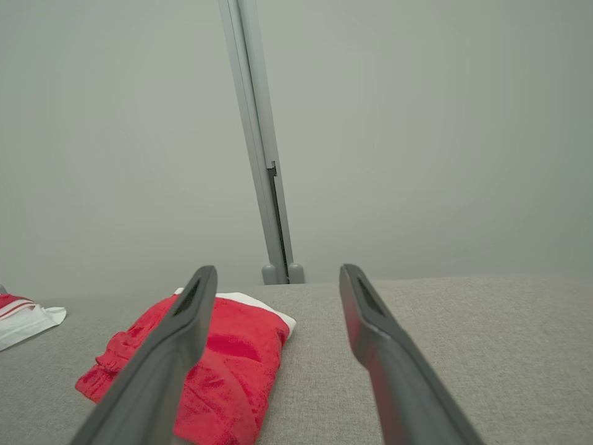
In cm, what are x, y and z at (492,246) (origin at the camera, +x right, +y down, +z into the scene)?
(43.0, 5.4, 69.4)

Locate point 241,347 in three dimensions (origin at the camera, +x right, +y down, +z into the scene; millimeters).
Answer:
(-50, 112, 261)

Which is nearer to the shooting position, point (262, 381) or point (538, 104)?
point (262, 381)

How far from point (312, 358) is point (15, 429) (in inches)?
11.03

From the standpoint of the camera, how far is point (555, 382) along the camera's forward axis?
0.784 feet

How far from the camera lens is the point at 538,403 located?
22.3cm

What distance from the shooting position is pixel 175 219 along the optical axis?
0.76 metres

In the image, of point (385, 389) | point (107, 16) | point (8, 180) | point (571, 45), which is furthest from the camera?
point (8, 180)

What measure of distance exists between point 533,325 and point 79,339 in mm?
518

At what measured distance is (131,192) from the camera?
0.75 metres

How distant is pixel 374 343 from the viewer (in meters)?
0.08

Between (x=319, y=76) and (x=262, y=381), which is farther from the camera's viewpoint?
(x=319, y=76)

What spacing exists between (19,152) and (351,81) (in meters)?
0.85

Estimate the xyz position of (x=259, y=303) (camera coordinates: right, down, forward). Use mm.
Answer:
(-41, 88, 320)

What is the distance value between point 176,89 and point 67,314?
494 millimetres

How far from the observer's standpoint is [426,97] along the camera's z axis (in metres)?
0.61

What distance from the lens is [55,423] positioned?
23.5cm

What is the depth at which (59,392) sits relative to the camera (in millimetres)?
269

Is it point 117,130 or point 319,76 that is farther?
point 117,130

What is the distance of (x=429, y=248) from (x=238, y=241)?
452mm

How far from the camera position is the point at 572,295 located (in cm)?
35.3

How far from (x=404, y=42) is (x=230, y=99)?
349mm

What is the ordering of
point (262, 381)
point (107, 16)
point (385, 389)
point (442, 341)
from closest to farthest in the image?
1. point (385, 389)
2. point (262, 381)
3. point (442, 341)
4. point (107, 16)
